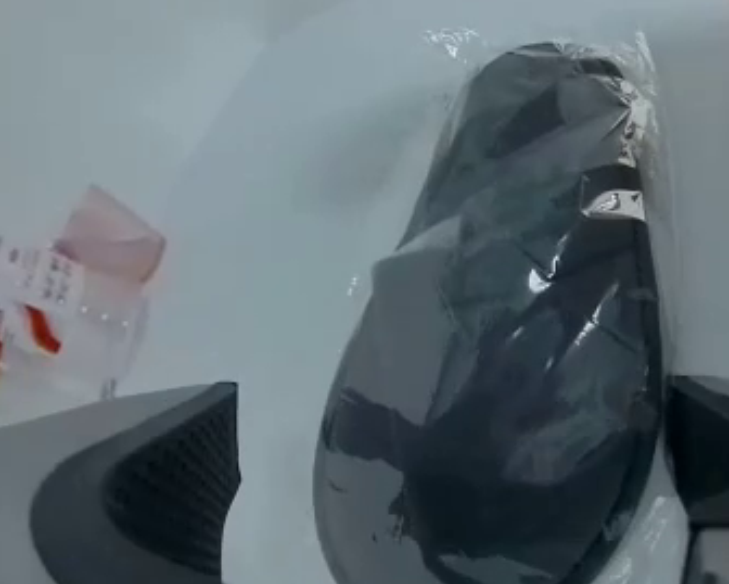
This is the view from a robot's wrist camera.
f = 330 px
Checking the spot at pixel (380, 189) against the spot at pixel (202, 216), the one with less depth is the spot at pixel (380, 189).
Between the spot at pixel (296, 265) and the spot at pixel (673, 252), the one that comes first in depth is the spot at pixel (673, 252).
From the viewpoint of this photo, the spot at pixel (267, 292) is 22.4 cm away.
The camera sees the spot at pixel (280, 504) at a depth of 16.9 cm.
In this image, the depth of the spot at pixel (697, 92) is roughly 9.0 cm.
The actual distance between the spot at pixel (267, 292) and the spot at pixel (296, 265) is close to 2.7 cm.
